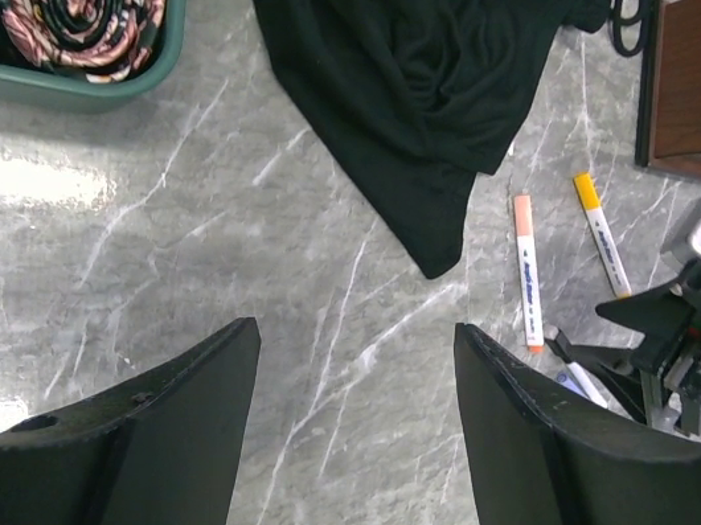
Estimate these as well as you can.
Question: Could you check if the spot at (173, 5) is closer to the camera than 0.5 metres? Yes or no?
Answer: yes

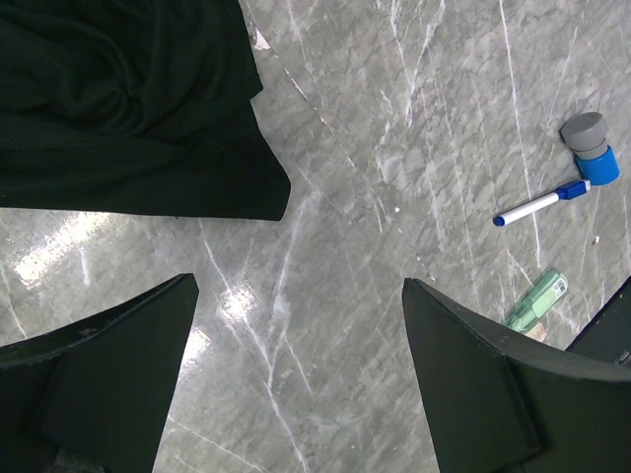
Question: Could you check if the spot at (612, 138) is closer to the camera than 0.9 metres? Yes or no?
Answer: yes

